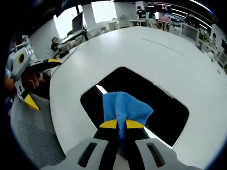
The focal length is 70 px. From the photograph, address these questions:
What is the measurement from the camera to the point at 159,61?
0.747ft

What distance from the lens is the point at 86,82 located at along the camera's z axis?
212mm

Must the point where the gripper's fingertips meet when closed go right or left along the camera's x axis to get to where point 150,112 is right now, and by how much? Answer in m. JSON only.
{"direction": "right", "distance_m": 0.039}

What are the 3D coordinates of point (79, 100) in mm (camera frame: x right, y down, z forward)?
(-104, 37, 176)

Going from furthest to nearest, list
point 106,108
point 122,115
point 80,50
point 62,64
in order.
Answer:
1. point 80,50
2. point 62,64
3. point 106,108
4. point 122,115

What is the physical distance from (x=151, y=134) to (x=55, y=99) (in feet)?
0.98

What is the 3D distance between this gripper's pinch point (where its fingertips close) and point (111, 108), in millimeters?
29

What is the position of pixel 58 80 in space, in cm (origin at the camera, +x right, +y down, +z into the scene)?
(-27.6, -3.0, 26.0)

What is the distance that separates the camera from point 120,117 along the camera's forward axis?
103mm

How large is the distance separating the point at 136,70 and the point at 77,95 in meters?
0.18

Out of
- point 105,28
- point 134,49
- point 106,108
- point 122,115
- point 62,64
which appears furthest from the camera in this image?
point 105,28

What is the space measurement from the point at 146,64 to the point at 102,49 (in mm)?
244

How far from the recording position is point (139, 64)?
22.8 cm

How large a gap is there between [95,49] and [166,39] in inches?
19.61

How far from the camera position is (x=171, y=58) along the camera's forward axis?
233 mm

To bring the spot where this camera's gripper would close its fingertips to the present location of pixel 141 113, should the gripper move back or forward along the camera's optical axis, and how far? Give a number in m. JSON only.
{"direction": "back", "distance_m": 0.020}

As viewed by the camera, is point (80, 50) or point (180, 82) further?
point (80, 50)

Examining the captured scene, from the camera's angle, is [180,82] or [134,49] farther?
[134,49]

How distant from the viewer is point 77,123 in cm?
13.9

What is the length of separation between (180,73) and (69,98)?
359 mm

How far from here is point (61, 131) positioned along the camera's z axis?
0.411 ft

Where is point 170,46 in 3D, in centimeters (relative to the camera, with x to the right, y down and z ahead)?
(30.4, -23.6, 30.8)

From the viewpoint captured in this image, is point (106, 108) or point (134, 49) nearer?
point (106, 108)

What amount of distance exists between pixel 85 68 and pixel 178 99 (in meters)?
0.32

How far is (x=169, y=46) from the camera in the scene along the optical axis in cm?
30.7

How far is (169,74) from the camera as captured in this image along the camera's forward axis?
18.4cm

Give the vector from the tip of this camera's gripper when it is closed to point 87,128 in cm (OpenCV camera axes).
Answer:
(-7.6, 3.3, 0.3)
